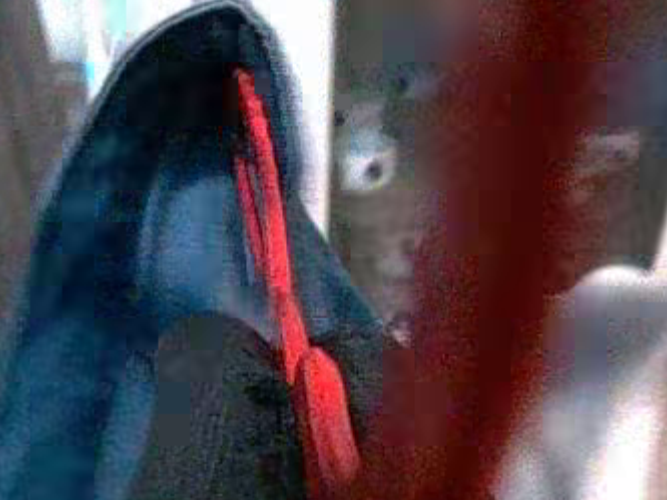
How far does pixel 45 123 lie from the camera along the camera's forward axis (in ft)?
2.97

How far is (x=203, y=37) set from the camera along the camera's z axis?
0.458ft

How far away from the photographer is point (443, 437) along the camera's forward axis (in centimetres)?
6.6

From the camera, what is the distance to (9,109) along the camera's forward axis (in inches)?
34.77

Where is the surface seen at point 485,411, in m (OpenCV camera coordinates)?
(0.012, 0.013, 0.066)

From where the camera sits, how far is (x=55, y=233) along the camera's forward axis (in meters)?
0.15

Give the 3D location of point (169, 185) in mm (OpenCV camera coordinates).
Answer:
(-34, -13, 162)

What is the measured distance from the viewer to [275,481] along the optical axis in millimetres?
63

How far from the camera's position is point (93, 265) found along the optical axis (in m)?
0.16

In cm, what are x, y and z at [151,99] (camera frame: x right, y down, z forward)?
(-3.5, -2.9, 15.0)

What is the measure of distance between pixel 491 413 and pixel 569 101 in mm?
25

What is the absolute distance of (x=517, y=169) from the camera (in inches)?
2.49

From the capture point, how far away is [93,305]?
160 millimetres

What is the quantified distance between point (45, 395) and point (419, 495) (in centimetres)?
11.2

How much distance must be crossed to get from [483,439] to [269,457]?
0.02 m
